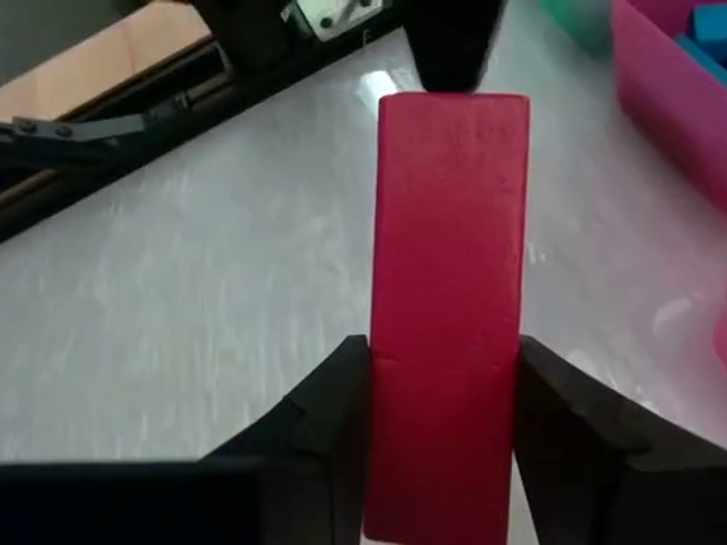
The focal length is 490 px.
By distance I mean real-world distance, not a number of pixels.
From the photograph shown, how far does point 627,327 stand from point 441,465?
0.549ft

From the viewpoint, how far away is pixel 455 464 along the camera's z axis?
3.75 inches

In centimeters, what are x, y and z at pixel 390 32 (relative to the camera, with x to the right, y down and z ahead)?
(2.0, -17.4, 35.5)

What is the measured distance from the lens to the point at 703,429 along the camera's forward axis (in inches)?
7.75

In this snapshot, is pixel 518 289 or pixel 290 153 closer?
pixel 518 289

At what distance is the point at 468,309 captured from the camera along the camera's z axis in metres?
0.10

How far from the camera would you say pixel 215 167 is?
351 millimetres

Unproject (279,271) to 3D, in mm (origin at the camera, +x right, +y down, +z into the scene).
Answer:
(-50, 0, 297)

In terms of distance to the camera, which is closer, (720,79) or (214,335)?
(720,79)

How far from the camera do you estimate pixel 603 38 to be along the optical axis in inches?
11.06

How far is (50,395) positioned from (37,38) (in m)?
2.03

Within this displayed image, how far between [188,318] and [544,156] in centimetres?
23.1

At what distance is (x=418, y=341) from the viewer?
96 millimetres

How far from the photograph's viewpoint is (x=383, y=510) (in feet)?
0.32

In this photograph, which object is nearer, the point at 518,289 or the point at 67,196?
the point at 518,289

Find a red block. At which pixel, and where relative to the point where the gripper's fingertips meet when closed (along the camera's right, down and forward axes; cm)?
(447, 303), offset (0.0, -1.3, -1.3)

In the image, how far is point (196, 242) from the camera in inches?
12.86

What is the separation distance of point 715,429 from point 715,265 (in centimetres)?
7.6
